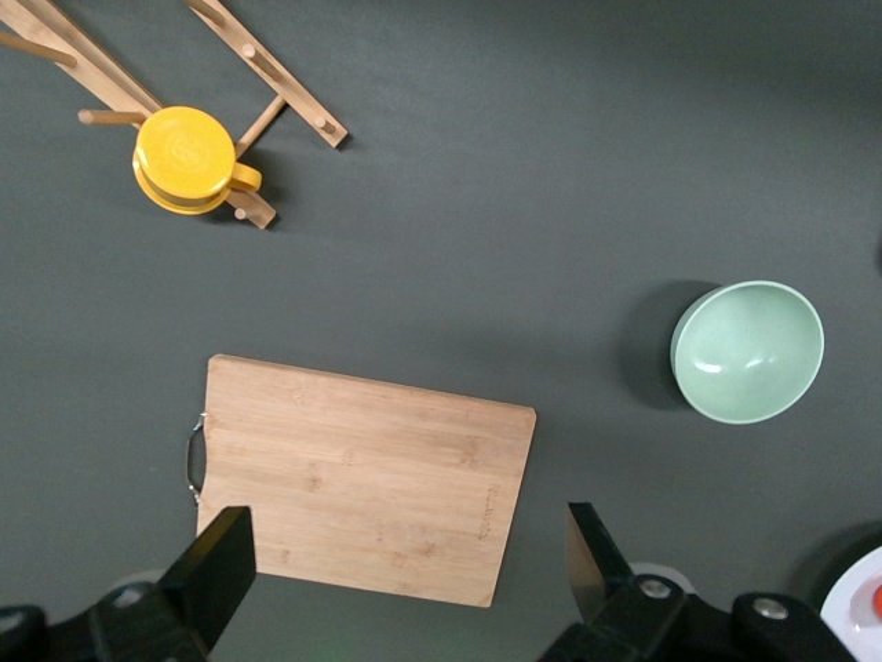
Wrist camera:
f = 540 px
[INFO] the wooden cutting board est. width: 32.4 cm
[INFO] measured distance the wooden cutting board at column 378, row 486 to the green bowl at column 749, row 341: 40.1 cm
